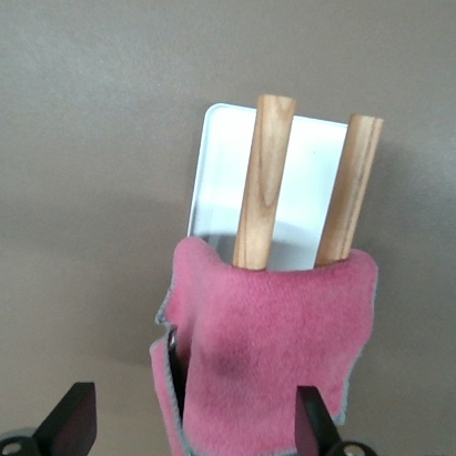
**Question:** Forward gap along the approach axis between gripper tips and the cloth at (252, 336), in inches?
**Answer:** Still 0.8 in.

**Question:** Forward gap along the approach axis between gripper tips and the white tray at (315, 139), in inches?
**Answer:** Still 5.2 in.

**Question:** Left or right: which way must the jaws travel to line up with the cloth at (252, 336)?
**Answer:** Right, that's it.

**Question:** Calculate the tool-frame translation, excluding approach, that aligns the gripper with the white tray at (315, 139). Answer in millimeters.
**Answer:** It's 72 mm to the right and 126 mm up in the gripper's frame.

